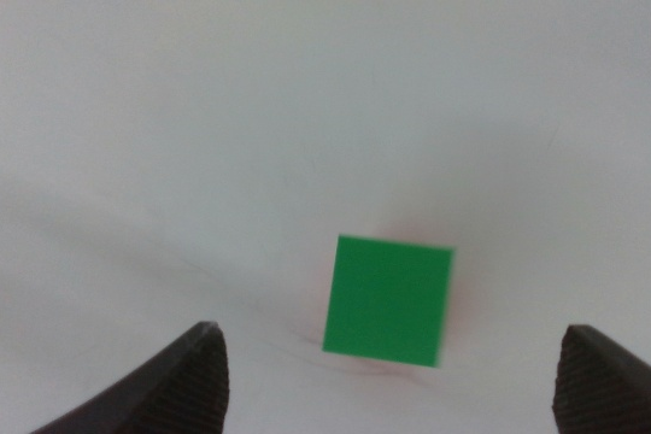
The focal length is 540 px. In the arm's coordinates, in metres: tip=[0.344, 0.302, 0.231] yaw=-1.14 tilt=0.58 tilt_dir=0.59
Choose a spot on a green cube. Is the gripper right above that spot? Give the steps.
Green cube: at (392, 275)
Spot straight below the gripper: (407, 349)
Offset right in the image ~ -0.007 m
Offset up in the image ~ 0.031 m
Image right, in the arm's axes = (cos(yaw), sin(yaw)) = (cos(-1.14), sin(-1.14)) = (0.418, -0.909)
Image up, in the arm's axes = (-sin(yaw), cos(yaw)) = (0.909, 0.418)
Move = offset right * image right + offset up * image up = -0.007 * (0.418, -0.909) + 0.031 * (0.909, 0.418) = (0.025, 0.019) m
Goal = tip + move = (0.344, 0.302) + (0.025, 0.019) = (0.369, 0.321) m
Distance to move = sqrt(0.025**2 + 0.019**2) = 0.031 m
Lined up (within 0.02 m)? 0.031 >= 0.02, so no
